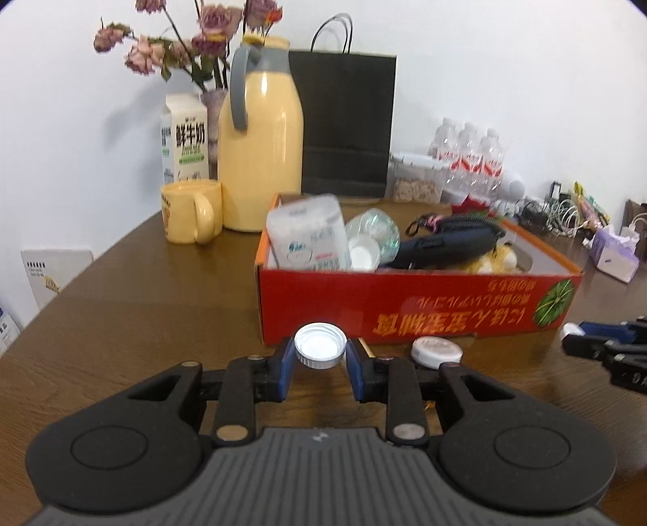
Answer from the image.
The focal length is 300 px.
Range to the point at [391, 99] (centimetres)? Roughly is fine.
Roughly 51 cm.
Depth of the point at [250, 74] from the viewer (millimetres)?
Its depth is about 380 mm.
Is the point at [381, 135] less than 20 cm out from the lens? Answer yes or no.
no
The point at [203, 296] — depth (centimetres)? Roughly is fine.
I'd estimate 29 cm.
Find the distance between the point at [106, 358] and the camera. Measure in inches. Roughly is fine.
Close to 8 in.
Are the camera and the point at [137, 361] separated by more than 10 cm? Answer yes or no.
yes
